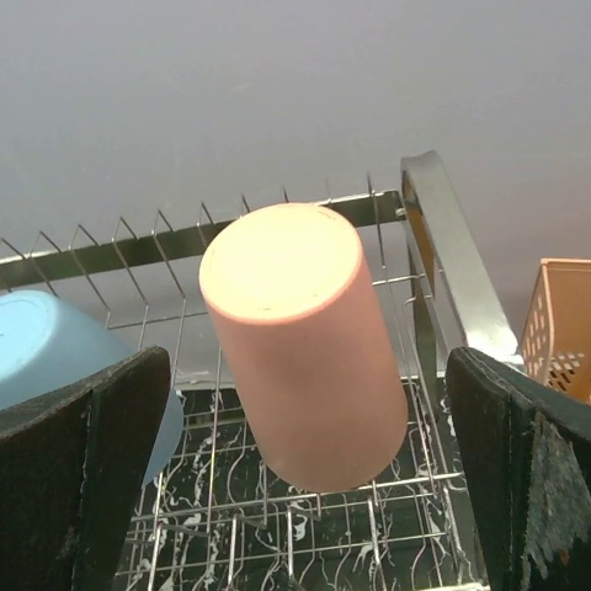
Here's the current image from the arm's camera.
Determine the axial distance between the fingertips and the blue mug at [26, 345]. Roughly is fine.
About 3 cm.

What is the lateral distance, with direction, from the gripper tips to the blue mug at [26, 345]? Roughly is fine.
I'd say 12 cm left.

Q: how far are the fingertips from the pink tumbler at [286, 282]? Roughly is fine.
Estimated at 3 cm.

